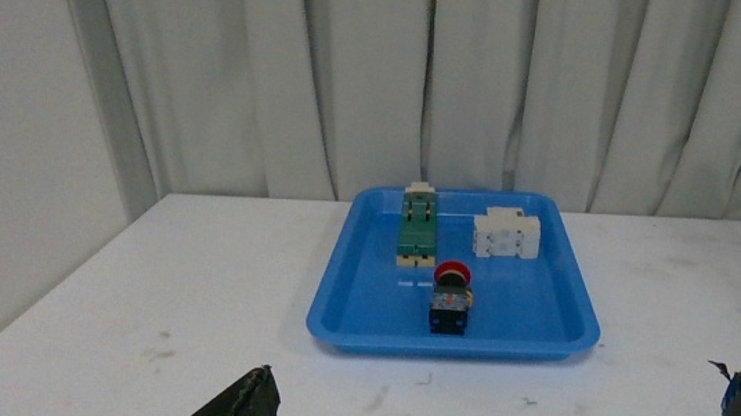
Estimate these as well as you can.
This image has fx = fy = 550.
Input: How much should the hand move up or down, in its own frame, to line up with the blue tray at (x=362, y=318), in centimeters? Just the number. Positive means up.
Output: -25.0
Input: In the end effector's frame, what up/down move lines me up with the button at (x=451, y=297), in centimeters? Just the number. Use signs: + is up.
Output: -21.9
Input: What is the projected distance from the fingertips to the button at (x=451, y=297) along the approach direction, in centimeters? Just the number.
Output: 34.7
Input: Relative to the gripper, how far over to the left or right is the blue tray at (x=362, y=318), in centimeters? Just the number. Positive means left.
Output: +8.5
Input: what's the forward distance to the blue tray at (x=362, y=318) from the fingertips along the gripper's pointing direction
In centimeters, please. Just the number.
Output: 35.7
